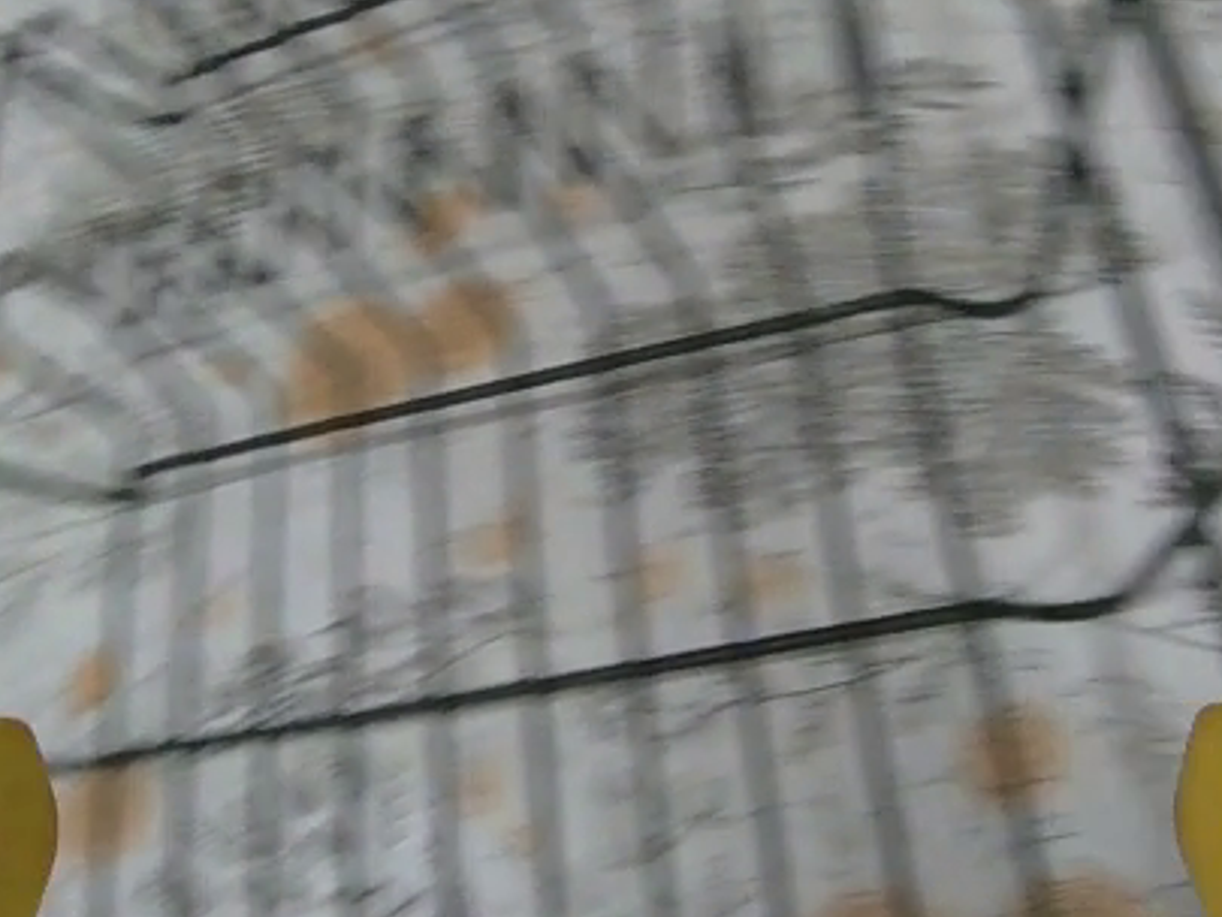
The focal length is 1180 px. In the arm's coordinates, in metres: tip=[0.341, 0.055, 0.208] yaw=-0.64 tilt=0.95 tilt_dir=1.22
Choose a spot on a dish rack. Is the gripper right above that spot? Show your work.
Dish rack: at (547, 291)
Going straight down, the gripper lands at: (943, 842)
Gap right in the image ≈ -0.091 m
Gap up in the image ≈ 0.151 m
Image right, in the arm's axes = (cos(yaw), sin(yaw)) = (cos(-0.64), sin(-0.64)) = (0.802, -0.597)
Image up, in the arm's axes = (-sin(yaw), cos(yaw)) = (0.597, 0.802)
Move = gap right × image right + gap up × image up = -0.091 × (0.802, -0.597) + 0.151 × (0.597, 0.802) = (0.017, 0.175) m
New position = tip + move = (0.341, 0.055) + (0.017, 0.175) = (0.358, 0.230) m
Length of the move = √(0.017² + 0.175²) = 0.176 m
Lined up (within 0.02 m)? 0.176 ≥ 0.02, so no
